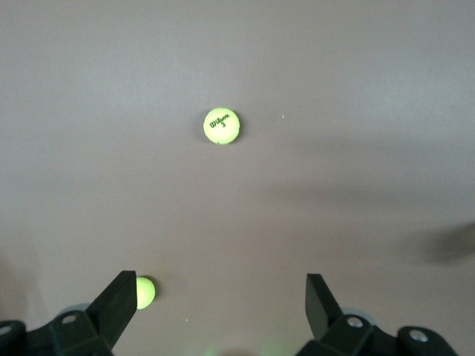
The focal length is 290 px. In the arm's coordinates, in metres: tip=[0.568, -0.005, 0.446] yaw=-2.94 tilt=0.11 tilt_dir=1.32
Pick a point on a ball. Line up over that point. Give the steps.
Ball: pixel (221, 122)
Going straight down, the gripper lands at: (245, 170)
Error right in the picture ~ -0.041 m
Error up in the picture ~ 0.100 m
Picture right, in the arm's axes = (cos(yaw), sin(yaw)) = (cos(-2.94), sin(-2.94)) = (-0.980, -0.200)
Picture up, in the arm's axes = (-sin(yaw), cos(yaw)) = (0.200, -0.980)
Move = error right * picture right + error up * picture up = -0.041 * (-0.980, -0.200) + 0.100 * (0.200, -0.980) = (0.060, -0.090) m
Goal = tip + move = (0.568, -0.005) + (0.060, -0.090) = (0.628, -0.095) m
Distance to move = sqrt(0.060**2 + (-0.090)**2) = 0.108 m
Lined up already (within 0.02 m)? 0.108 >= 0.02, so no
